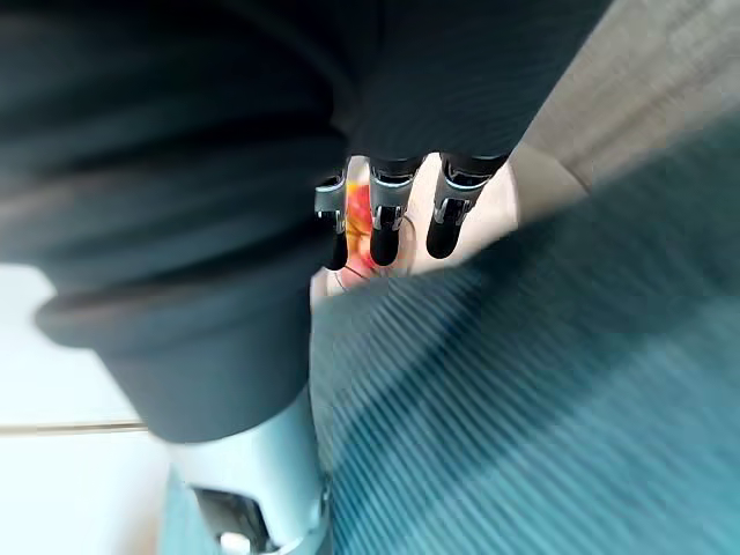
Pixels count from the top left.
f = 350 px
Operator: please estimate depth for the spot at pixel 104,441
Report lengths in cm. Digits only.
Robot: 71.6
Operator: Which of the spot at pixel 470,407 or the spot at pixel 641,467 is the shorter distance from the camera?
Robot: spot at pixel 641,467
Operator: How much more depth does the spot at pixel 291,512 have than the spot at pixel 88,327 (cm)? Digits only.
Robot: 3.1
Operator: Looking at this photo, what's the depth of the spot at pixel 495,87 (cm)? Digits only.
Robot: 7.4
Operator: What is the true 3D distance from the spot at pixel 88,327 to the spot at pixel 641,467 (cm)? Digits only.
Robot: 12.7
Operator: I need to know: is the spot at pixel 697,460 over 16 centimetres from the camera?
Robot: No
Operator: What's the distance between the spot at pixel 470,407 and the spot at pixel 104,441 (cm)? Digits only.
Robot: 86.3
